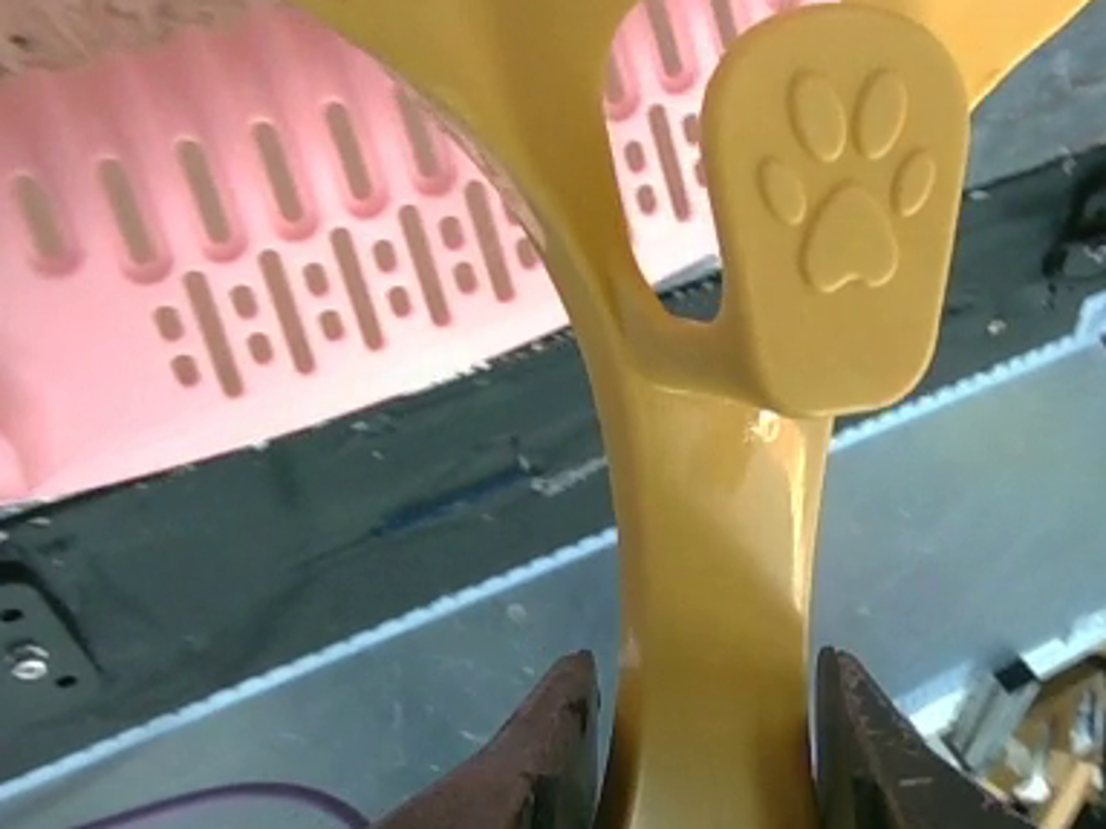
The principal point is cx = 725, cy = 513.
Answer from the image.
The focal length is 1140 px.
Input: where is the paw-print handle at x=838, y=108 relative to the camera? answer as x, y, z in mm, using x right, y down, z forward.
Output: [8, -30, 82]
